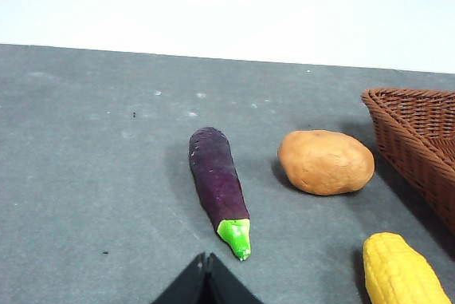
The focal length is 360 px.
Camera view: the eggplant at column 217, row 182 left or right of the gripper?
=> Right.
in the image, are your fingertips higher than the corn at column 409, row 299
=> Yes.
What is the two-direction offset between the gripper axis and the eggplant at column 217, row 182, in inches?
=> 0.4 in right, 1.1 in down.
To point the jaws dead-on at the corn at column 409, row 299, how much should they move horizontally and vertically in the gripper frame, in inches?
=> 4.8 in right, 2.5 in down.
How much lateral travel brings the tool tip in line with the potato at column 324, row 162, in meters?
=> 0.109 m right.
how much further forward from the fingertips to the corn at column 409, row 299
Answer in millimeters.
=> 66 mm.
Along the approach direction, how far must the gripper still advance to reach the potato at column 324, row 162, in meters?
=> 0.206 m.
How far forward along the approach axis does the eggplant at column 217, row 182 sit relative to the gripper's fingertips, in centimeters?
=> 17.8 cm.
